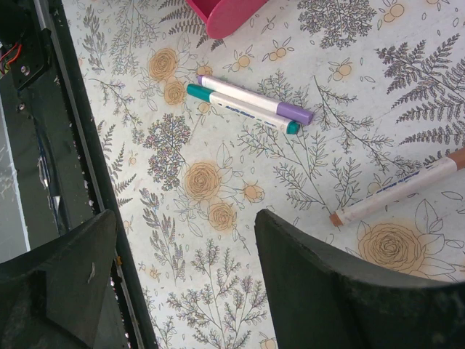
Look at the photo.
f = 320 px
Question: am i left of the pink tray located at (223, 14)
A. No B. Yes
Answer: B

Question: am i left of the teal-capped marker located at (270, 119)
A. Yes B. No
Answer: A

Question: How far must the end effector move forward until its tips are level with the teal-capped marker?
A. 276 millimetres B. 143 millimetres
Answer: B

